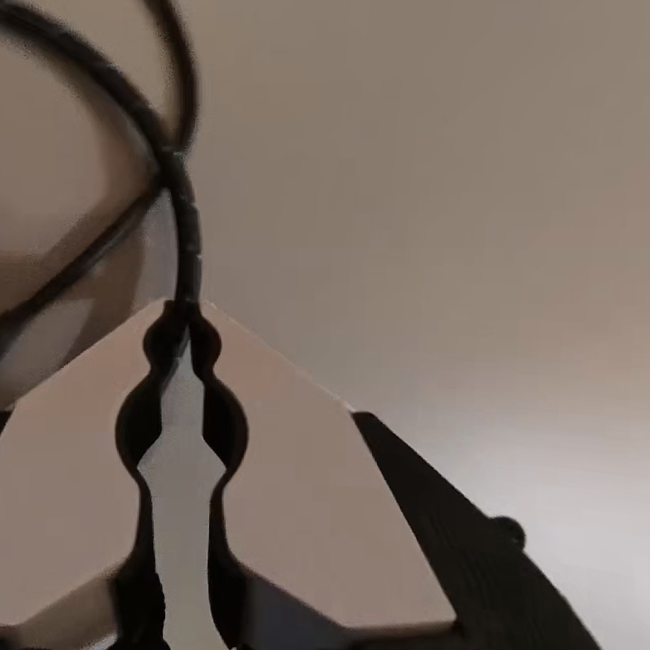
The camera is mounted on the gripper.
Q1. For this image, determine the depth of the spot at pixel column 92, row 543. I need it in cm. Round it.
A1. Approximately 7 cm.

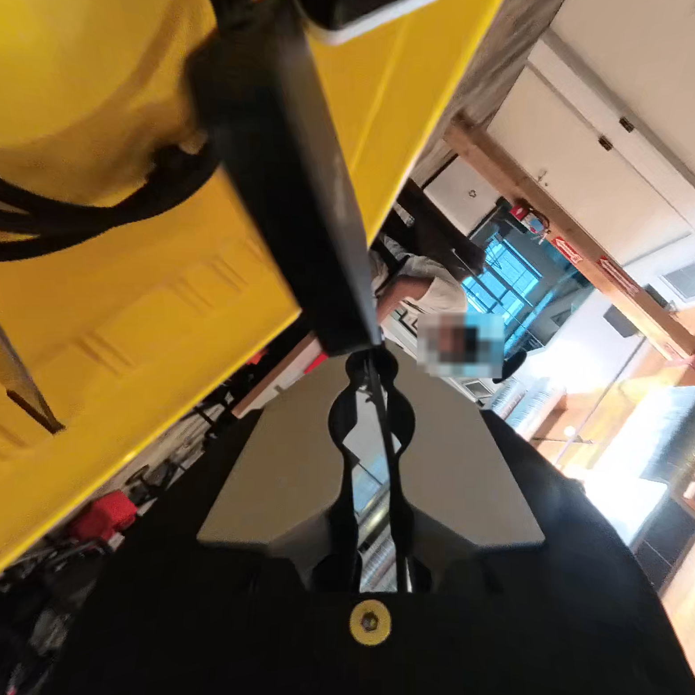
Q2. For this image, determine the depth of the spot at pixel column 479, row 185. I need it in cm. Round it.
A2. Approximately 412 cm.

